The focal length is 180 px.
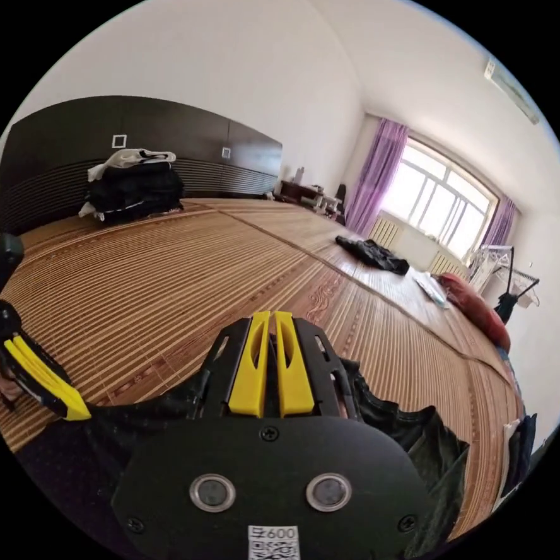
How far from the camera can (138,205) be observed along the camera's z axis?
0.515m

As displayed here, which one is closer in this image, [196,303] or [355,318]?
[196,303]

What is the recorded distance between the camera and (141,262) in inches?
14.47

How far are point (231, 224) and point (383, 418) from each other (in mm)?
773

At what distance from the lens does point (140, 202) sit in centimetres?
51.1

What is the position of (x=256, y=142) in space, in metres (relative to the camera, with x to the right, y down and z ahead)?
(-0.199, -1.276, 1.359)

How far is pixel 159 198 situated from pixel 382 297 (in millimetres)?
931

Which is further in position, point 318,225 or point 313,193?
point 313,193

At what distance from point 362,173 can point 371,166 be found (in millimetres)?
265

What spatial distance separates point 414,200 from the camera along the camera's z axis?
122.40 inches

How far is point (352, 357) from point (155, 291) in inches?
17.06

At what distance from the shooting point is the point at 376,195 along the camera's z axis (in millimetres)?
3220

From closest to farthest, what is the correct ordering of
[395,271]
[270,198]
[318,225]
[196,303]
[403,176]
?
[196,303]
[395,271]
[318,225]
[270,198]
[403,176]

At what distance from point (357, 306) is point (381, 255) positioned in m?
0.676

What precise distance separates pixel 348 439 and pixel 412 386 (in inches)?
16.28

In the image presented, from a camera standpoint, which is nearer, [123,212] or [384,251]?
[123,212]

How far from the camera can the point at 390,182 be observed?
3003 millimetres

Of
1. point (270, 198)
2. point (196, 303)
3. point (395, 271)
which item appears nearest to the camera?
point (196, 303)

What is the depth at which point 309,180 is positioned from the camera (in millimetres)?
2485

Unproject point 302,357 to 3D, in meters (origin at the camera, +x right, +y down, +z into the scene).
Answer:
(0.011, 0.036, 0.078)

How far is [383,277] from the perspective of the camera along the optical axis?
77.8 centimetres

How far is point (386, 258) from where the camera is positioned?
3.216 ft

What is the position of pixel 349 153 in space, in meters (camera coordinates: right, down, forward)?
(1.498, -2.732, 3.117)
